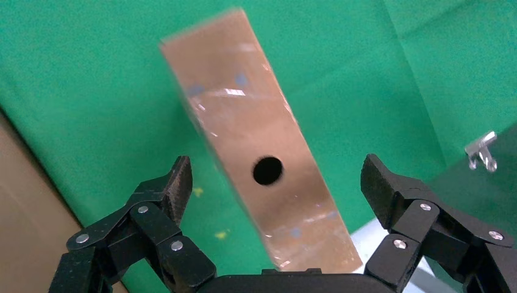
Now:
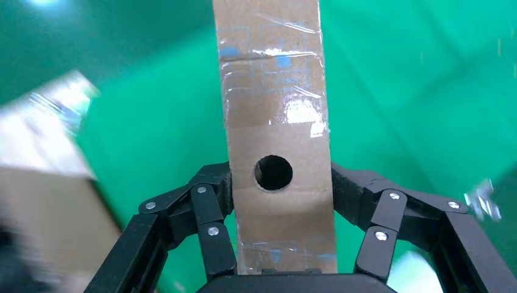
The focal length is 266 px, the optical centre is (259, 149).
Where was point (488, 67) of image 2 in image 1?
out of view
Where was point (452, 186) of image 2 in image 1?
[454, 136]
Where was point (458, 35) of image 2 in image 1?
out of view
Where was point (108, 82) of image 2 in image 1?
out of view
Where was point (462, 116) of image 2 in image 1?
[485, 51]
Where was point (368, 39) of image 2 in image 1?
out of view
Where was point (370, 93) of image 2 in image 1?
[383, 4]
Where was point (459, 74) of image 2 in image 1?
out of view
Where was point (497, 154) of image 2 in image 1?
[510, 102]
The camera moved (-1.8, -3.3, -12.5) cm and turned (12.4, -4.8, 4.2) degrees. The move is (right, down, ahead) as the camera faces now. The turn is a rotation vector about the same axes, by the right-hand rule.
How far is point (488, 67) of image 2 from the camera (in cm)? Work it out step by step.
In image 1: out of view, so can't triangulate
Depth by eye ~ 65.2 cm
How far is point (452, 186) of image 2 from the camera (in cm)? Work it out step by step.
In image 1: (454, 136)
Lens distortion: small
Corrected for the turn = (454, 136) rotated by (-12.4, 4.8, -4.2) degrees = (493, 179)
Parallax in x = 493 - 452 = 41 px
Pixels from centre = 493 - 259 = 234 px
Depth = (focal length * move right - pixels from centre * move ahead) / parallax = (266 * (-1.8) - 234 * (-12.5)) / 41 = (-478.8 - (-2925)) / 41 = 2446.2 / 41 = 59.7 cm
